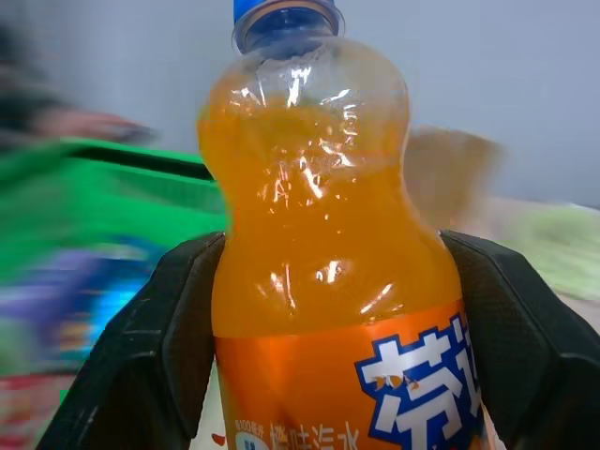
Estimate the distance that separates the orange drink bottle located at (x=319, y=235) and point (x=359, y=247).
Answer: They're about 9 millimeters apart.
I'm wondering how far point (x=363, y=104) is from point (x=531, y=361).
Answer: The distance is about 61 millimeters.
Distance of point (x=332, y=64) from the lens?
Answer: Depth: 85 millimeters.
How far is the orange drink bottle located at (x=319, y=235) from where the picture was taken?
Answer: About 77 millimeters.
In this picture, how far from the camera is point (x=353, y=350)?
Answer: Around 66 millimeters.
Figure out whether point (x=531, y=361) or point (x=363, y=104) is nearer the camera.
Answer: Point (x=531, y=361), I think.
depth of point (x=359, y=247)
Answer: The depth is 76 millimeters.
